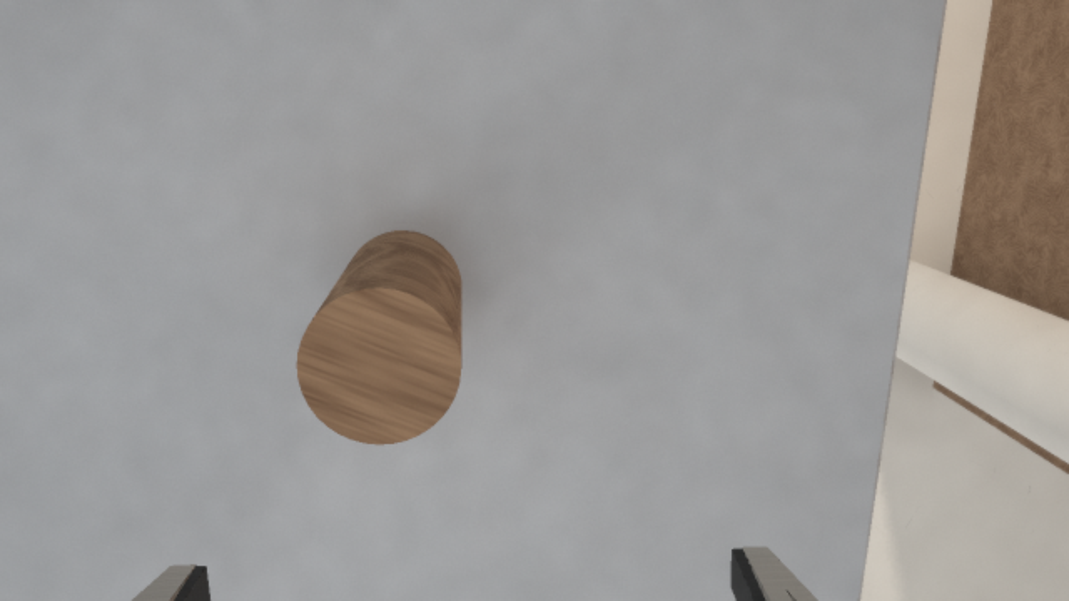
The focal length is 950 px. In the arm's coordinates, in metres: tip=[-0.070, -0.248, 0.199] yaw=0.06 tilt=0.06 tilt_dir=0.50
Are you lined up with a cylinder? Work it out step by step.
Cylinder: pixel (386, 341)
Spot straight below the gripper: (467, 322)
Error right in the image ≈ -0.018 m
Error up in the image ≈ 0.018 m, after correcting for the viewing angle (in raw pixels, the point is below the landing spot)
Image right, in the arm's axes = (cos(yaw), sin(yaw)) = (cos(0.06), sin(0.06)) = (0.998, 0.060)
Image up, in the arm's axes = (-sin(yaw), cos(yaw)) = (-0.060, 0.998)
Move = error right × image right + error up × image up = -0.018 × (0.998, 0.060) + 0.018 × (-0.060, 0.998) = (-0.019, 0.017) m
Target = tip + move = (-0.070, -0.248) + (-0.019, 0.017) = (-0.089, -0.231) m
Length of the move = √((-0.019)² + 0.017²) = 0.025 m
Lined up (within 0.02 m)? 0.025 ≥ 0.02, so no
